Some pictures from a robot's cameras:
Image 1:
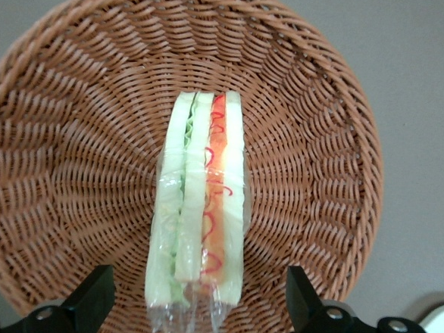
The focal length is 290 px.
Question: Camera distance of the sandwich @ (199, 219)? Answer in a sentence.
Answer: That's 0.157 m.

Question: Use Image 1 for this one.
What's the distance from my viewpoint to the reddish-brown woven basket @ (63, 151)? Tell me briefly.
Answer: 0.242 m from the camera.

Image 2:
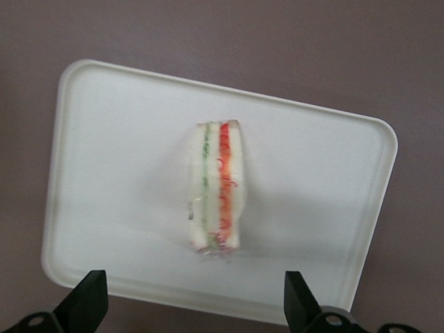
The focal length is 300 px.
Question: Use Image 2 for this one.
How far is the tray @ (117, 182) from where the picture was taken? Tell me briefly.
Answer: Close to 0.350 m.

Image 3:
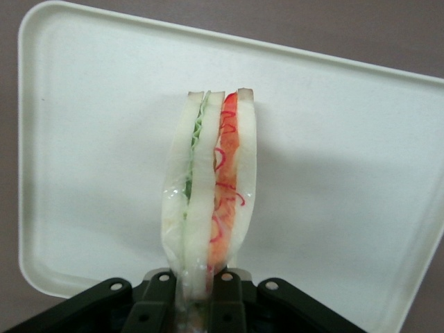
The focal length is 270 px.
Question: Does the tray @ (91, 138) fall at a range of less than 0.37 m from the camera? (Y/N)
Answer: Y.

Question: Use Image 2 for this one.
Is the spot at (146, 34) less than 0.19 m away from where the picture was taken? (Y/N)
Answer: N.

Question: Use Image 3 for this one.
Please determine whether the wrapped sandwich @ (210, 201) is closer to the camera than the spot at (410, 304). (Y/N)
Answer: Y.

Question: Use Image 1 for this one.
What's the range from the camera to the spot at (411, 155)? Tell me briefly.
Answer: Estimated at 0.274 m.

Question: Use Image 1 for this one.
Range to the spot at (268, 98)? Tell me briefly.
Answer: 0.244 m, roughly.

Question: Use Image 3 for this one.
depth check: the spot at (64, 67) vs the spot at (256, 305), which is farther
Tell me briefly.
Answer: Probably the spot at (64, 67).

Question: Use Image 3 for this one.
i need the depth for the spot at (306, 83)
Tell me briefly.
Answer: Around 0.222 m.

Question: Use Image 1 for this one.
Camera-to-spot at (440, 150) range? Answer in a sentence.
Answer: It's roughly 0.275 m from the lens.

